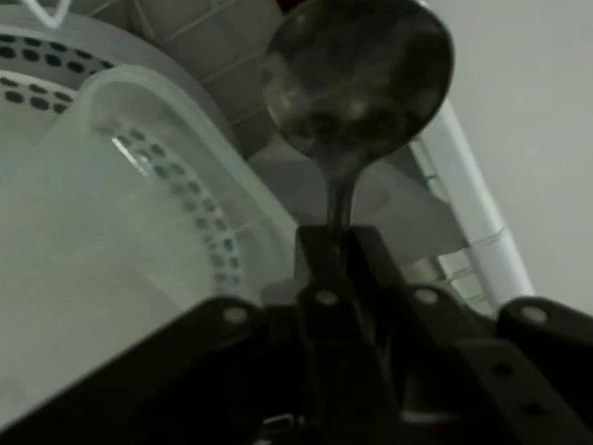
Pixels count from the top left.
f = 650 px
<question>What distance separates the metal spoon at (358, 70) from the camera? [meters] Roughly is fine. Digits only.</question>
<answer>0.16</answer>
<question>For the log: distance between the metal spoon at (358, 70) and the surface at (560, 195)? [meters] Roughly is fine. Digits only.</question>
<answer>0.35</answer>
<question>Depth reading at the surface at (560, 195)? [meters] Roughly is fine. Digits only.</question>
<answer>0.47</answer>
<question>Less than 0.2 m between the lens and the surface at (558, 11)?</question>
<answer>Nope.</answer>
